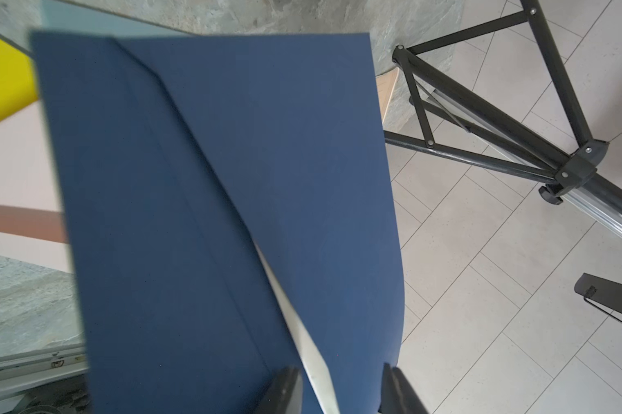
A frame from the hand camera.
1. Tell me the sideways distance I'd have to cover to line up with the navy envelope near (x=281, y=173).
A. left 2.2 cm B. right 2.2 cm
A
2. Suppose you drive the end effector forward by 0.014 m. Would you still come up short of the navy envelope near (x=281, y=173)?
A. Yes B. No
A
